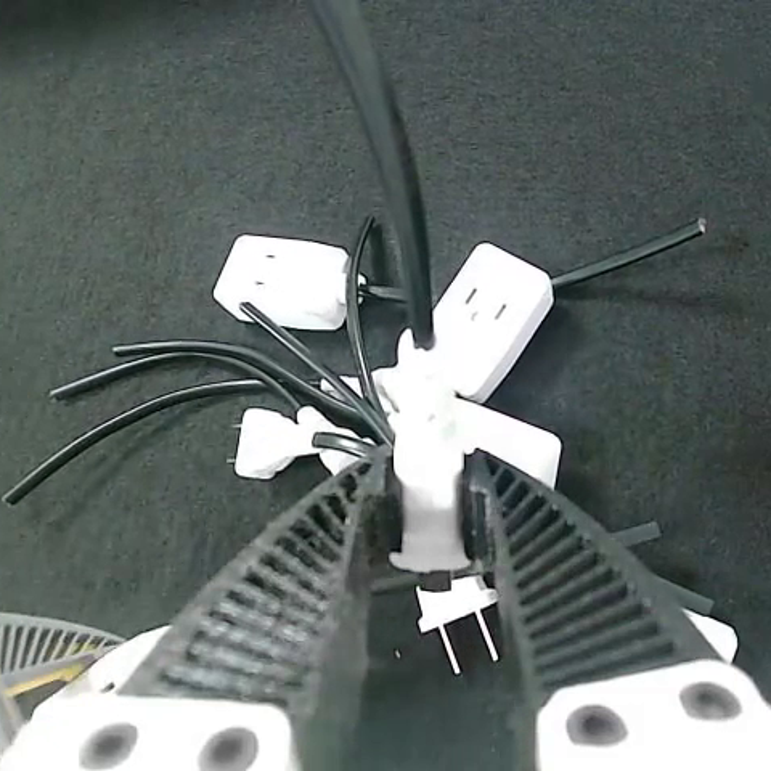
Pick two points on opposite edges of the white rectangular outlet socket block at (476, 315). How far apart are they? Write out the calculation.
Physical size ≈ 3.3 cm
Edges: (443, 294), (523, 347)
Size in the image = sqrt((523 - 443)^2 + (347 - 294)^2) = 96 px
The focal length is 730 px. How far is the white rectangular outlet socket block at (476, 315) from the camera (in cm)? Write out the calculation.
Distance from the camera = focal length * physical size / size in the image = 730 * 3.3 / 96 = 25.1 cm
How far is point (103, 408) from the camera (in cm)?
29.1
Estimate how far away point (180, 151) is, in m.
0.340
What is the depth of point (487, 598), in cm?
21.1
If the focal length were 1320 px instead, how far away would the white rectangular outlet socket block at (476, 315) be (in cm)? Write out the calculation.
Distance from the camera = focal length * physical size / size in the image = 1320 * 3.3 / 96 = 45.4 cm
